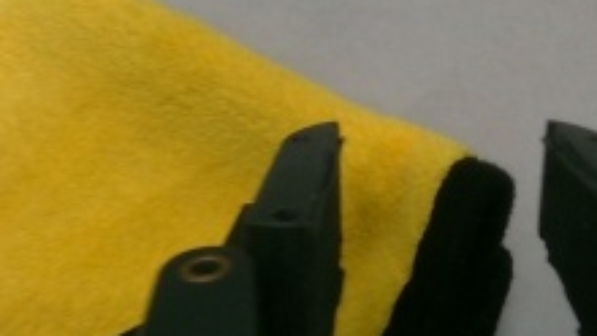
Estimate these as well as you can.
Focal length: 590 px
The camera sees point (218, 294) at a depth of 6.5 centimeters.
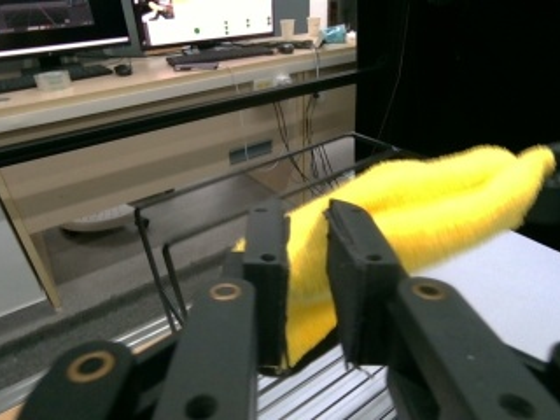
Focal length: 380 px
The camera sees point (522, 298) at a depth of 52.0 centimeters.
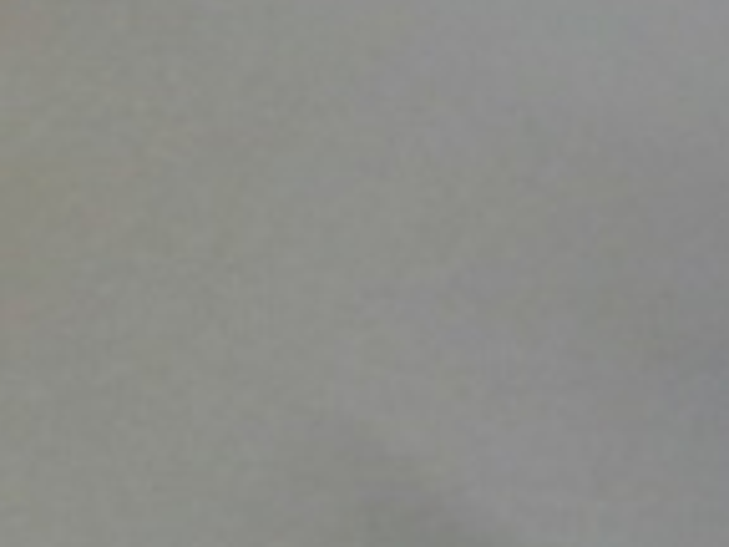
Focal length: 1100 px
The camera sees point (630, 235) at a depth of 18.2 centimeters.
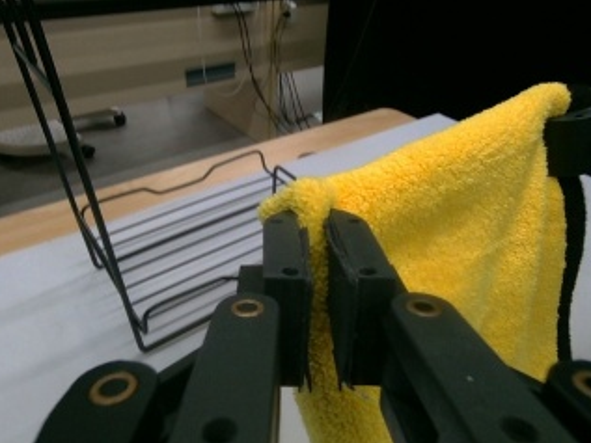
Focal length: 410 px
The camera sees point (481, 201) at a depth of 13.3 centimeters.
